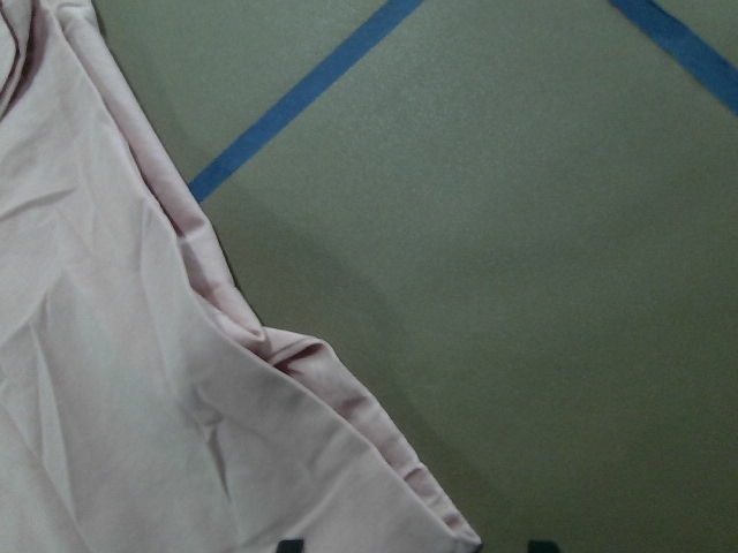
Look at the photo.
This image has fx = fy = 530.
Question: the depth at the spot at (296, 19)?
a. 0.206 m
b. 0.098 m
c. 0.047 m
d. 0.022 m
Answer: a

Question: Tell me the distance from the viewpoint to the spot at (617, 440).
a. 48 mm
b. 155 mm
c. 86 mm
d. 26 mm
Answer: b

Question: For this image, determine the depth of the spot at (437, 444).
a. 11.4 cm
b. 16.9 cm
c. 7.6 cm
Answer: b

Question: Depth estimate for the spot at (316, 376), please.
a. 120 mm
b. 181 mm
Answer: b

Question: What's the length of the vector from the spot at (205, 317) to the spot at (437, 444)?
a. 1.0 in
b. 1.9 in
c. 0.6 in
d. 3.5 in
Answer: d

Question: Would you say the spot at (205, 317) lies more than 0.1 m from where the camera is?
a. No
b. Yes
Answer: b

